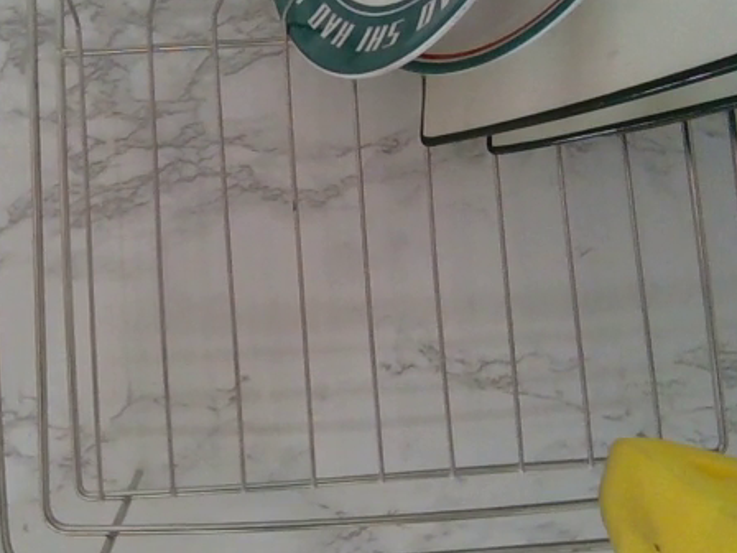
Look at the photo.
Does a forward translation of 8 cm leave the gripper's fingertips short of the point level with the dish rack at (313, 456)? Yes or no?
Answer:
Yes
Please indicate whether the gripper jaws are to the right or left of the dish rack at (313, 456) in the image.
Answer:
Left
